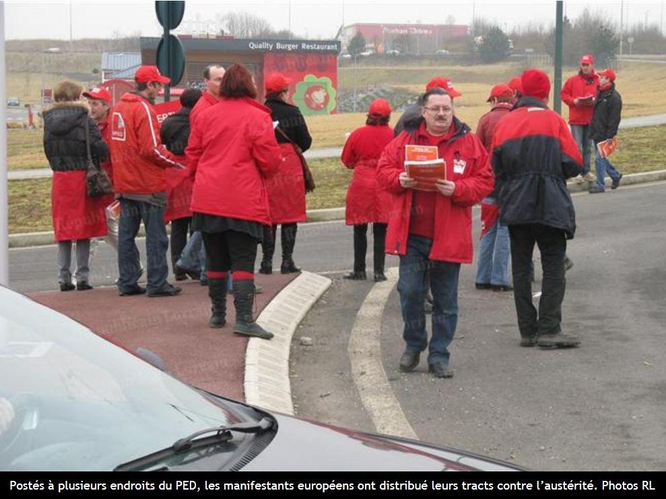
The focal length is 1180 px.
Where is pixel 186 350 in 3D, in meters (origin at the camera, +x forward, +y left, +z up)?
(8.23, 1.02, -0.71)

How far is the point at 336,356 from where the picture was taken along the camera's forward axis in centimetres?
877

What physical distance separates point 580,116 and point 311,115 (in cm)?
2999

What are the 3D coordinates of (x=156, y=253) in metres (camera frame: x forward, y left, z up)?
(10.33, 1.55, -0.03)

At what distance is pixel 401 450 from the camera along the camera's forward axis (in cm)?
364

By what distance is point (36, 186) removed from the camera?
21.0 metres

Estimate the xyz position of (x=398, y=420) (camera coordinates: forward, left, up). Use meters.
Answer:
(7.07, -0.39, -1.03)

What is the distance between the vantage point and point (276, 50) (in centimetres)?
4838

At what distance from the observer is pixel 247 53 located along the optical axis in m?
45.8

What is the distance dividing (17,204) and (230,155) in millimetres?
11043

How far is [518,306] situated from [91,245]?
4798mm

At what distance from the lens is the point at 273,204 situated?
38.0 feet

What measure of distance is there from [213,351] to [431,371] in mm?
1526

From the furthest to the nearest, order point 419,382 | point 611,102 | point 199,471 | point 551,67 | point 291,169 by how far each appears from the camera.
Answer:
point 551,67
point 611,102
point 291,169
point 419,382
point 199,471

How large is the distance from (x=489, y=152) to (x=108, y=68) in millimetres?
36108

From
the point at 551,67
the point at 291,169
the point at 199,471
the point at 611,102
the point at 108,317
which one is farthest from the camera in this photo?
the point at 551,67

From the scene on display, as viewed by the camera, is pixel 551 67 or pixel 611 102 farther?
pixel 551 67

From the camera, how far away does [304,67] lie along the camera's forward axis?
162 ft

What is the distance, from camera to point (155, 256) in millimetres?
10336

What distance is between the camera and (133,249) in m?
10.6

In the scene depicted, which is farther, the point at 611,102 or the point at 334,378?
the point at 611,102

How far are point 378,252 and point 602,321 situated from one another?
262 cm
